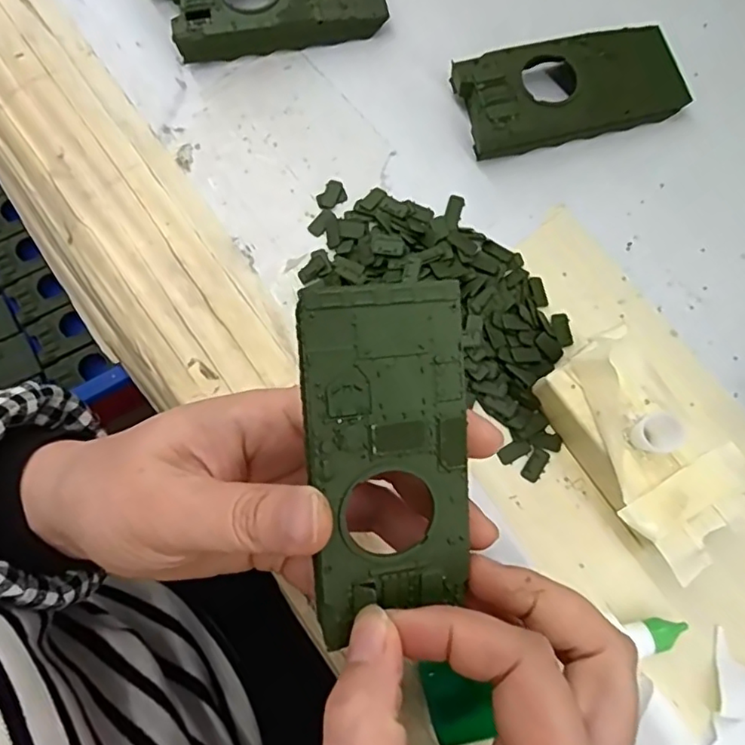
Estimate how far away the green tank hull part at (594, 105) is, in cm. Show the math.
Opposite edges: (467, 112), (677, 64)
Physical size ≈ 10.3 cm
Apparent size = sqrt((677 - 467)^2 + (112 - 64)^2) = 215 px
Focal length ≈ 580 px
Distance = focal length * physical size / apparent size = 580 * 10.3 / 215 = 27.8 cm
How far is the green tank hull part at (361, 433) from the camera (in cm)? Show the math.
Opposite edges: (317, 285), (343, 648)
Physical size ≈ 10.3 cm
Apparent size = sqrt((343 - 317)^2 + (648 - 285)^2) = 364 px
Distance = focal length * physical size / apparent size = 580 * 10.3 / 364 = 16.4 cm
